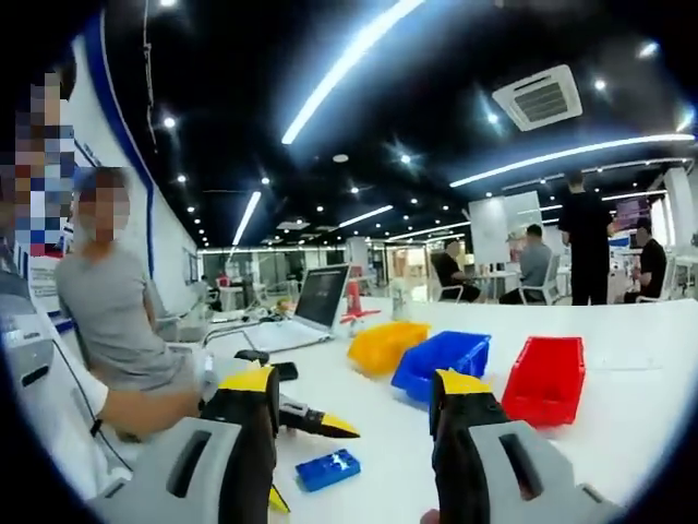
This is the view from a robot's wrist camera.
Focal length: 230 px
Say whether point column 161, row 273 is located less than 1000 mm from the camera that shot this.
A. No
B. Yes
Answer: A
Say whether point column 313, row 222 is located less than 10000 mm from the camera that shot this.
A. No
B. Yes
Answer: B
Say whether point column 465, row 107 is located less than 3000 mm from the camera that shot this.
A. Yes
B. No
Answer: A
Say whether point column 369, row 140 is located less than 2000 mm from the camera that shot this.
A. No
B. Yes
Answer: A
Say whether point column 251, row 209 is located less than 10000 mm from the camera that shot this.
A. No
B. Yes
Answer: B
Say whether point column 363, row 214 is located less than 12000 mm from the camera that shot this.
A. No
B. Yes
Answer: B
